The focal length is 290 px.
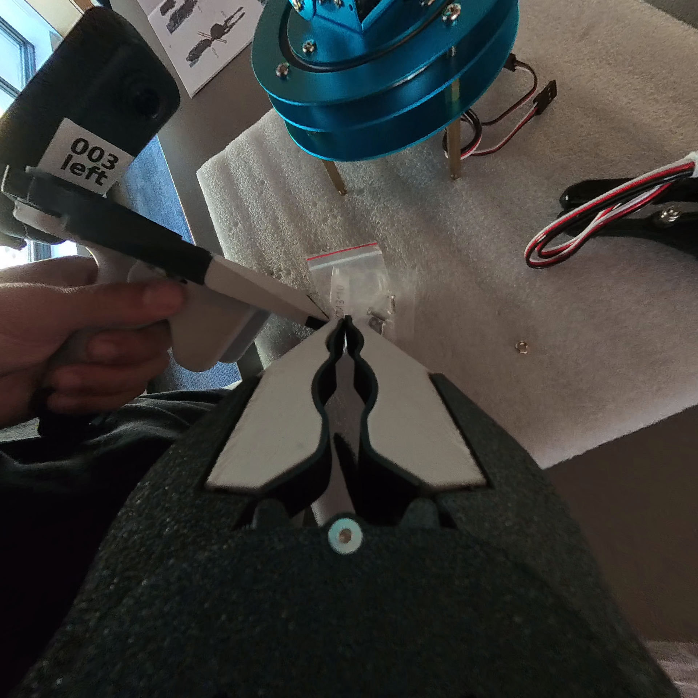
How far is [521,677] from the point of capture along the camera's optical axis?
0.038m

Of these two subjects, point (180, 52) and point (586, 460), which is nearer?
point (586, 460)

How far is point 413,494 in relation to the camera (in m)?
0.064

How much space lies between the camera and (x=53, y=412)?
15.6 centimetres

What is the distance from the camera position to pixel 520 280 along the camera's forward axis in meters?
0.144

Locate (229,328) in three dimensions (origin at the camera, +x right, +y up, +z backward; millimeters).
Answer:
(-60, 10, -146)

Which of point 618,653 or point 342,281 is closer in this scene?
point 618,653

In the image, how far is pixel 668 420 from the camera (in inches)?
4.56

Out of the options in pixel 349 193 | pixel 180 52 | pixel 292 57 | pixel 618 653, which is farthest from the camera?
pixel 180 52

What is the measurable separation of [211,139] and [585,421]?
349mm

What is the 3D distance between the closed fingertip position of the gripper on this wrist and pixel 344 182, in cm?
10.7

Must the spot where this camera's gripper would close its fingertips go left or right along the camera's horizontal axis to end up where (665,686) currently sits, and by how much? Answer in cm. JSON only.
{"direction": "right", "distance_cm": 4.4}

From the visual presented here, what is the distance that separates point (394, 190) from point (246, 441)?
0.563 ft

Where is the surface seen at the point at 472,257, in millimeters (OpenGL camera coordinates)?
(65, 48, -155)

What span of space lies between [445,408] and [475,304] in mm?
85

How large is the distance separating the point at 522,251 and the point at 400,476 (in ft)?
0.445

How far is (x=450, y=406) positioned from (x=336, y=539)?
4.7 centimetres

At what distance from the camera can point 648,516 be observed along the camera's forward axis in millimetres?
111

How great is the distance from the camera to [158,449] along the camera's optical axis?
17.0cm

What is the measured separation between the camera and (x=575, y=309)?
13.3 cm

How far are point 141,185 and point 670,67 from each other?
3.011m

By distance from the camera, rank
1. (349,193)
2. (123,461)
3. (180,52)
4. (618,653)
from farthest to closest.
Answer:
1. (180,52)
2. (349,193)
3. (123,461)
4. (618,653)

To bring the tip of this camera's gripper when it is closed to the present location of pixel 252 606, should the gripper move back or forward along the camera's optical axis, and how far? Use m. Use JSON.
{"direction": "back", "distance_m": 0.109}

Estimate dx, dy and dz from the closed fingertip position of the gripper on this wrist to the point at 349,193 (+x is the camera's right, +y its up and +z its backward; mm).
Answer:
(1, 88, -42)

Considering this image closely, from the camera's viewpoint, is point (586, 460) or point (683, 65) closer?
point (586, 460)

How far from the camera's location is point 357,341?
0.381 feet

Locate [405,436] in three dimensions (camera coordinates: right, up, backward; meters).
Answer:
(0.014, -0.022, -0.075)
